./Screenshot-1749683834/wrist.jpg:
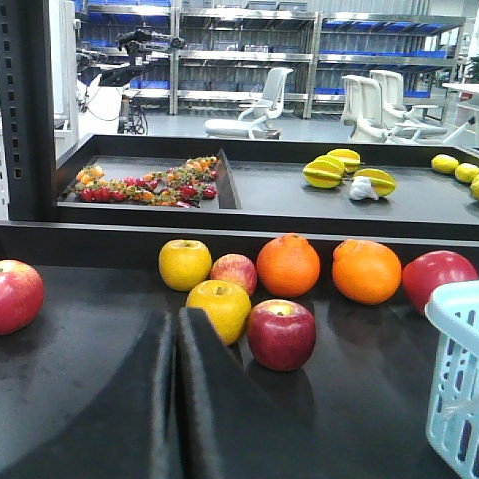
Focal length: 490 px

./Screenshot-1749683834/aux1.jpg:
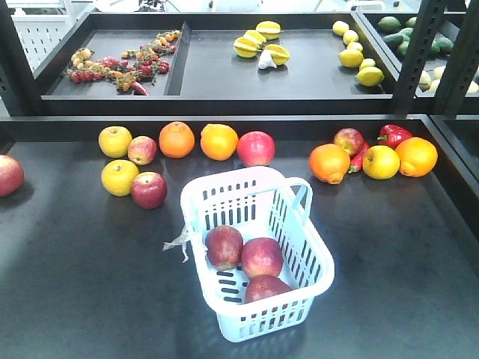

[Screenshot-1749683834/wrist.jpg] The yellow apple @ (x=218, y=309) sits 60 cm from the camera.
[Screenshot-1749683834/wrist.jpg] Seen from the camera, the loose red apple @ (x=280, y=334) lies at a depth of 55 cm.
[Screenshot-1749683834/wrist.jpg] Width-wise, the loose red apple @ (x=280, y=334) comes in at 8 cm.
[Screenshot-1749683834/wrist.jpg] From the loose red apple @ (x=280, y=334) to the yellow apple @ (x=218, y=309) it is 8 cm.
